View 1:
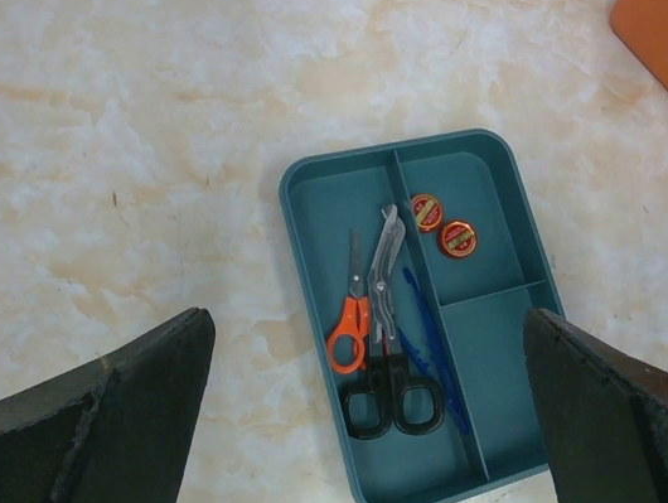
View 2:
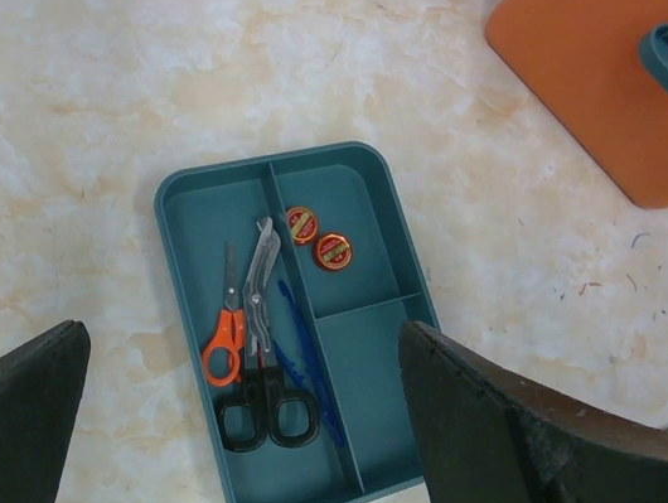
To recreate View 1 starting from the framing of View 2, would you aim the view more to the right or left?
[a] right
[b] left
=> b
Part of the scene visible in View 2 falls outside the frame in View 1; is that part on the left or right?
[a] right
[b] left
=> a
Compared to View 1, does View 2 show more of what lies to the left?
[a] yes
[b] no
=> b
